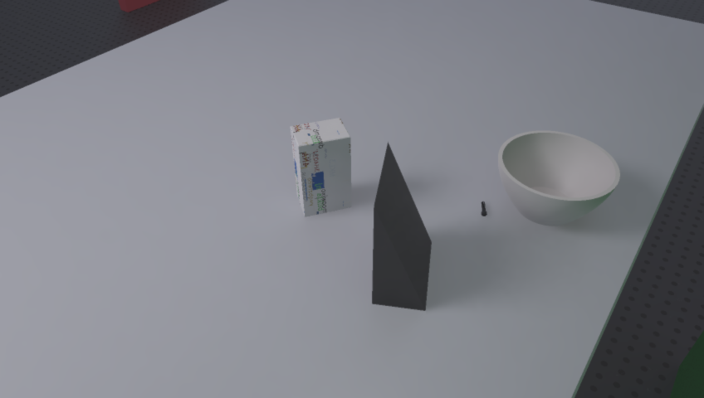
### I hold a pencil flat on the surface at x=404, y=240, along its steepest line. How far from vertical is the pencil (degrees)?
22

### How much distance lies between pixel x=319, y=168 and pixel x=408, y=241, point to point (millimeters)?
127

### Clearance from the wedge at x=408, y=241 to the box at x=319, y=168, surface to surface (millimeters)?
57

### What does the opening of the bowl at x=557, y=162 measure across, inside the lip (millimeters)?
111

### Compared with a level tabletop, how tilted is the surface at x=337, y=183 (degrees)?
90

